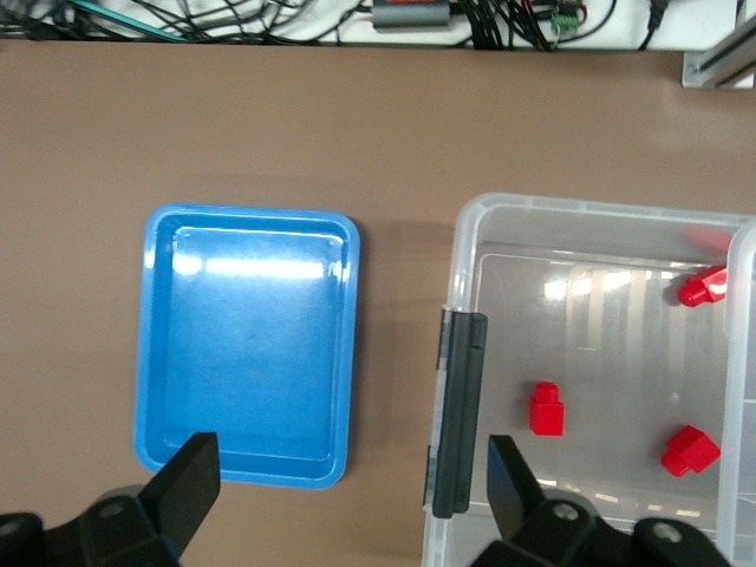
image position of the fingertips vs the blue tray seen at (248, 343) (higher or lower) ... lower
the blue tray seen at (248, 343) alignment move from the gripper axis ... left 15.7 cm, then down 4.2 cm
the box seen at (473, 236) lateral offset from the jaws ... right 8.7 cm
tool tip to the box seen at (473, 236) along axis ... 23.0 cm
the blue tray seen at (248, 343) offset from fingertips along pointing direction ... 40.8 cm
